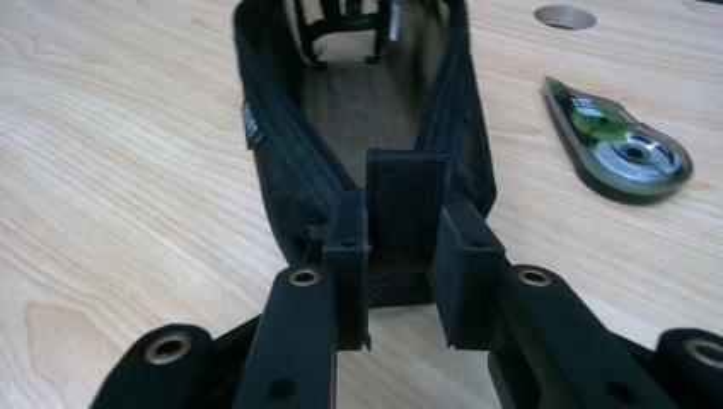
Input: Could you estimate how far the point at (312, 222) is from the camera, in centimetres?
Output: around 10.5 cm
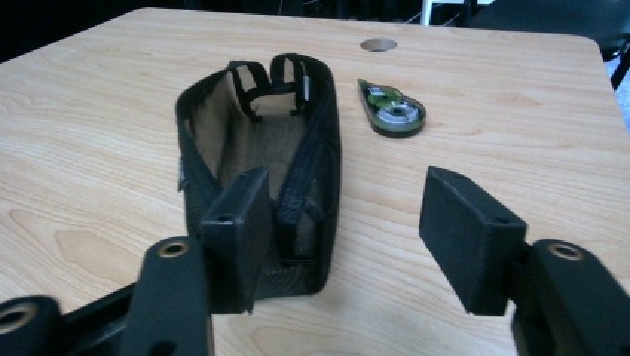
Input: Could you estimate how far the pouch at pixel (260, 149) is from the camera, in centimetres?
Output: around 28.7 cm
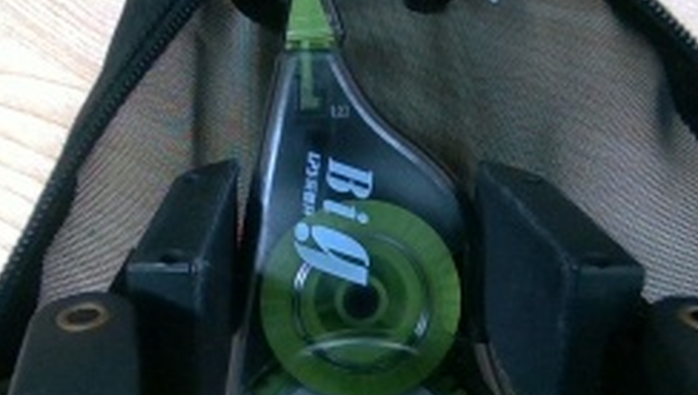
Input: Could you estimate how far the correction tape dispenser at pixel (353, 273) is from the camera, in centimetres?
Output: around 9.7 cm
